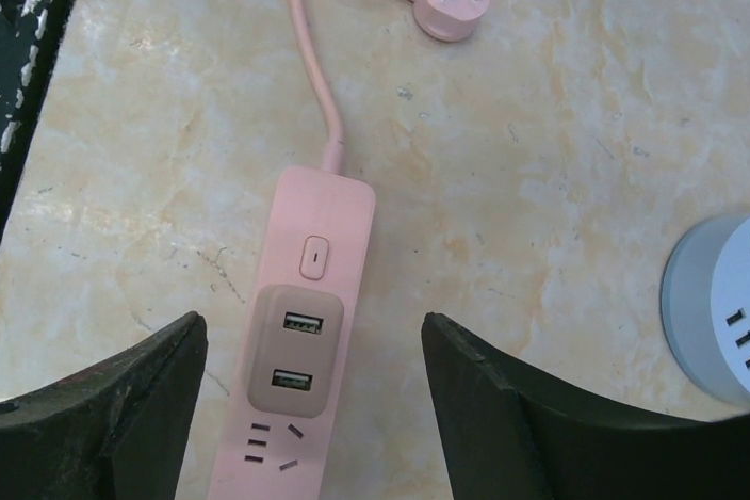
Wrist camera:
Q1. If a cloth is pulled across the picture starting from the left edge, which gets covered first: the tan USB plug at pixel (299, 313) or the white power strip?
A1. The tan USB plug.

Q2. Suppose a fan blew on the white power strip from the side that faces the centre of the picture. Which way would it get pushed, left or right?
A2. Right.

